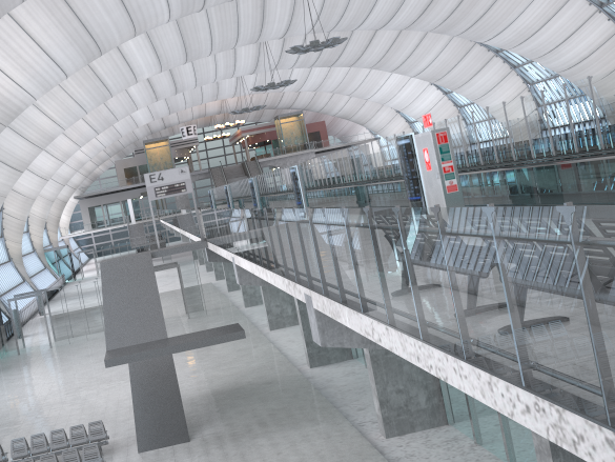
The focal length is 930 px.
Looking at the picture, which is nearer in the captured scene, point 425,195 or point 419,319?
point 419,319

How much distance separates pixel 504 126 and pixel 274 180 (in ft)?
115

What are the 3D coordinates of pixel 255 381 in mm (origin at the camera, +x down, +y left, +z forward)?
(5044, 1752, 31647)

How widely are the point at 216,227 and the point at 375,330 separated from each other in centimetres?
1685

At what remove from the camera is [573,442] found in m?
5.01

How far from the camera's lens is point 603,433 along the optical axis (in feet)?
15.2

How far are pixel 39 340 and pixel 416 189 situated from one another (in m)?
40.7

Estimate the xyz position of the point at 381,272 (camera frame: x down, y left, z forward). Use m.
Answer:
(0.35, -0.63, 8.22)

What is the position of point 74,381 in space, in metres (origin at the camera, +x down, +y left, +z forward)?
(6.20, 9.62, 38.20)

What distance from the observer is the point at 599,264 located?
4.26 m

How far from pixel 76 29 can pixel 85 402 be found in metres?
18.5

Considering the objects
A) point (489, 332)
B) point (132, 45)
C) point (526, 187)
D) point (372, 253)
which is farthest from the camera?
point (132, 45)

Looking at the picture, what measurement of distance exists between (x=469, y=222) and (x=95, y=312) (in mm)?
46480

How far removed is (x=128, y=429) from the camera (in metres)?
28.0

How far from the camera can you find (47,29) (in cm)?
4170

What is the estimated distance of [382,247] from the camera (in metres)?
8.01

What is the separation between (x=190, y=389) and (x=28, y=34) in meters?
19.0

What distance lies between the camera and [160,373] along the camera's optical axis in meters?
28.9

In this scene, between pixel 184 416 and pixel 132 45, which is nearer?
pixel 184 416

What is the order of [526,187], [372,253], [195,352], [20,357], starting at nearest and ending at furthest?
1. [372,253]
2. [526,187]
3. [195,352]
4. [20,357]

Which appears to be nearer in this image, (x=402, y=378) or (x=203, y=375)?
(x=402, y=378)

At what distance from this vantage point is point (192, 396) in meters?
31.1

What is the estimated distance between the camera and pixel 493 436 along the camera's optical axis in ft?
65.9
